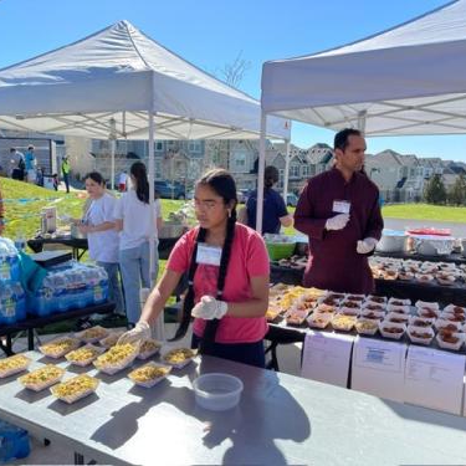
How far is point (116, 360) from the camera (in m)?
1.81
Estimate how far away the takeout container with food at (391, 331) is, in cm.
227.0
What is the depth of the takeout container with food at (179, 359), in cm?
187.4
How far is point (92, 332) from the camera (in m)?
2.15
